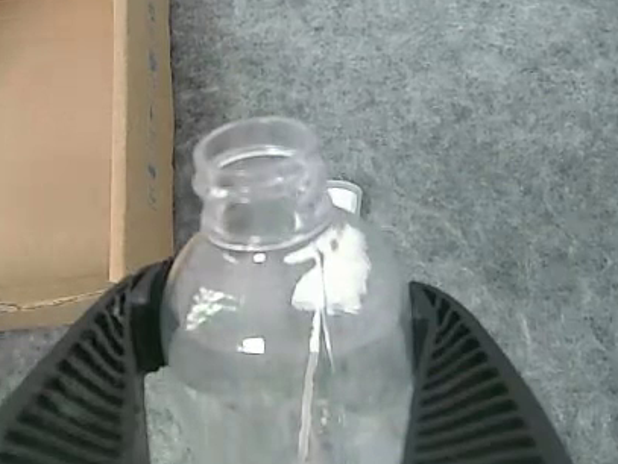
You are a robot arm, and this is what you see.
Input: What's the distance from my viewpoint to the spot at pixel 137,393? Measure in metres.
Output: Maybe 0.105 m.
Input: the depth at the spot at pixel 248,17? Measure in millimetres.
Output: Looks like 309 mm.
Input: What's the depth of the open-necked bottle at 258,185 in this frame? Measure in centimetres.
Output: The open-necked bottle at 258,185 sits about 11.6 cm away.
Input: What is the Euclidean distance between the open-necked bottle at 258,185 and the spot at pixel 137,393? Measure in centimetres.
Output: Around 3.8 cm.
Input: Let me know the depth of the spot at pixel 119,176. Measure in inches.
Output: Roughly 8.9 in.
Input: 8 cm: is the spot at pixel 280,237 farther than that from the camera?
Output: yes
